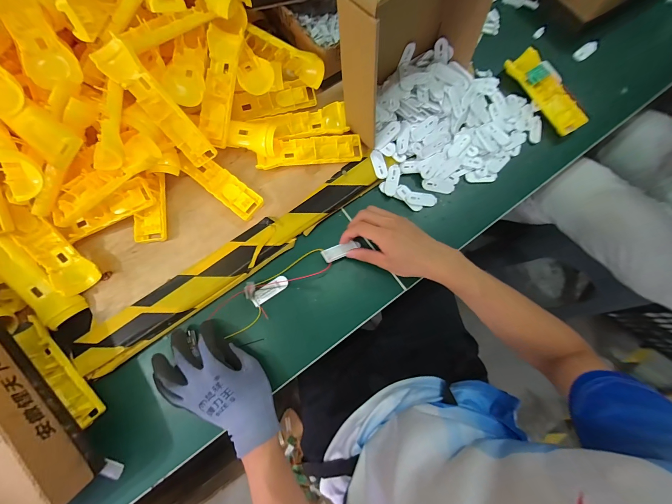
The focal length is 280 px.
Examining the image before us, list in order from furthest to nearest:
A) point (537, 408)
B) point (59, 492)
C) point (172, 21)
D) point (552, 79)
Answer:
1. point (537, 408)
2. point (552, 79)
3. point (172, 21)
4. point (59, 492)

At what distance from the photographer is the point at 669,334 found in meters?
1.208

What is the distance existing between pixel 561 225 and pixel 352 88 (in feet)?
1.857

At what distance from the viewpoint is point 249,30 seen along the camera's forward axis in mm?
424

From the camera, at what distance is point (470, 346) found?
565 mm

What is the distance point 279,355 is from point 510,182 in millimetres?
436

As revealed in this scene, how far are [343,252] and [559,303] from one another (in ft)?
4.205

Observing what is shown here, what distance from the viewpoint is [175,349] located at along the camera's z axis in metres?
0.361

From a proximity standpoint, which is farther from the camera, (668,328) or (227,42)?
(668,328)

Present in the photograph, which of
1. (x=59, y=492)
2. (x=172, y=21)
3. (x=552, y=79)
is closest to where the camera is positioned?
(x=59, y=492)

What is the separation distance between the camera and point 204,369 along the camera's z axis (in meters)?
0.345

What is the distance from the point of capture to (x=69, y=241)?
15.37 inches

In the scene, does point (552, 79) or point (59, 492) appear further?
point (552, 79)

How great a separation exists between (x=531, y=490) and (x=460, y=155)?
416 millimetres

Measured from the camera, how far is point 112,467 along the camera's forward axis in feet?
1.182

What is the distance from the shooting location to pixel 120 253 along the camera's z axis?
0.412 m

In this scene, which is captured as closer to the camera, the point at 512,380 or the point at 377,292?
the point at 377,292

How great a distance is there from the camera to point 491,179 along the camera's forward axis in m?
0.447

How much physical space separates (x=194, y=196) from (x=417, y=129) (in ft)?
1.170

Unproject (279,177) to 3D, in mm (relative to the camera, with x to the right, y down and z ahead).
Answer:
(-90, -118, 446)

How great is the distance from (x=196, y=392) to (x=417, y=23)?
1.862 ft

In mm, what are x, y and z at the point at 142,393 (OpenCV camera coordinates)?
(-266, 194, 388)

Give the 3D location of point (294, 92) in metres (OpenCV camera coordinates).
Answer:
(-0.066, -0.256, 0.454)
